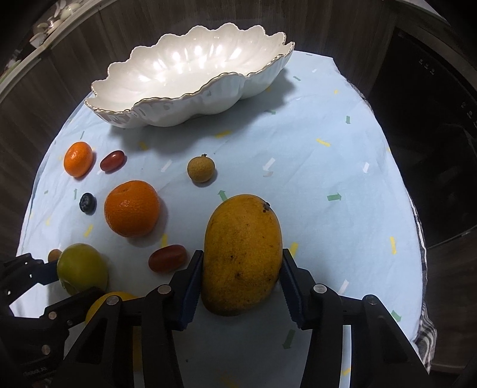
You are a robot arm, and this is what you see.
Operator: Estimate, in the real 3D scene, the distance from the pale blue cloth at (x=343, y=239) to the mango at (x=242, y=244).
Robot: About 8.3 cm, straight-line.
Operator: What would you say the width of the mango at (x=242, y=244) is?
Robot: I'd estimate 4.4 cm.
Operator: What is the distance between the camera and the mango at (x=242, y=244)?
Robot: Close to 9.6 cm.
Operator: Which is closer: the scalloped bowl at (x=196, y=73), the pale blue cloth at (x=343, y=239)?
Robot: the pale blue cloth
